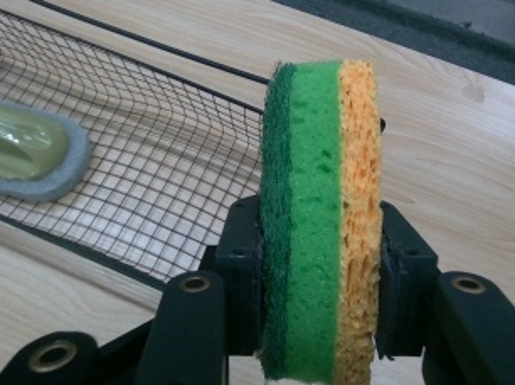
With respect to the picture, does the sponge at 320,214 head down or up to reach the basket at 174,133? up
Is the sponge too big across to fit between gripper fingers set to 43 millimetres? no
Could you check if the basket at 174,133 is to the left or right of the sponge in this image? left
